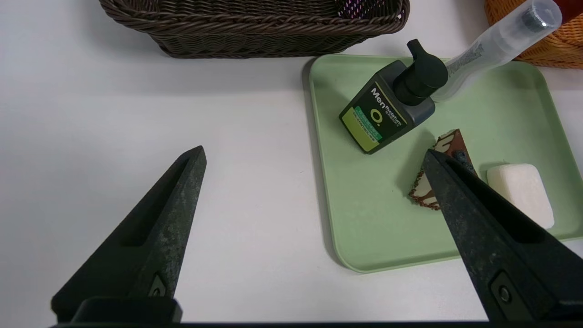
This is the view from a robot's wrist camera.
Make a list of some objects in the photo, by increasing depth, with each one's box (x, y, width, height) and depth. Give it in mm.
- dark brown wicker basket: [100, 0, 310, 58]; 249 mm
- black pump bottle: [339, 39, 109, 115]; 269 mm
- clear plastic bottle: [431, 0, 131, 102]; 270 mm
- chocolate cake slice: [409, 129, 67, 81]; 342 mm
- white soap bar: [487, 164, 67, 65]; 365 mm
- green tray: [310, 55, 273, 217]; 431 mm

